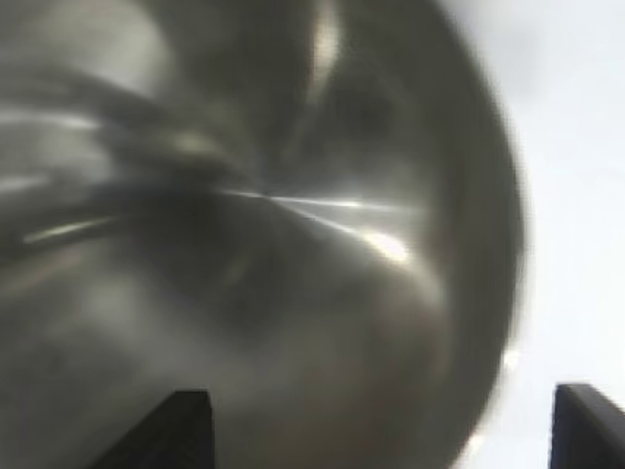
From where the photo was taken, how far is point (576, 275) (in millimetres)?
288

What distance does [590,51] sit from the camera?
0.887 feet

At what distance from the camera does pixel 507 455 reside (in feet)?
1.041

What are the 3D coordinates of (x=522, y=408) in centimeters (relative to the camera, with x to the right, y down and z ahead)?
(8.8, 7.3, 31.0)

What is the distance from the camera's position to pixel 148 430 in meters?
0.104

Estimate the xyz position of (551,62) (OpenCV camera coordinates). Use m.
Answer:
(0.088, -0.064, 0.274)

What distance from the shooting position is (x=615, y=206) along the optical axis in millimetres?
280

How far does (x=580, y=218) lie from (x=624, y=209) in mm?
16

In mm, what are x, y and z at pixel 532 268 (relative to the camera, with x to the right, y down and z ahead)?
(87, 13, 292)

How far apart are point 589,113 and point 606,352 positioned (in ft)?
0.313

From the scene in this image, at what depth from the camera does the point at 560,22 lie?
10.67 inches

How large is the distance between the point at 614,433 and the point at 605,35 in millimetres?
209

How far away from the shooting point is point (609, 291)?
28.7 cm

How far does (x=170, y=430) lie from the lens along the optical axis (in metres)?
0.103

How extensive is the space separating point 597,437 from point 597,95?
20.5 cm

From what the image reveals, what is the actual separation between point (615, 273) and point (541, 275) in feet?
0.093

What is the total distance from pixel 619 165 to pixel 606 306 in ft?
0.182

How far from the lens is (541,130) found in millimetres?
281
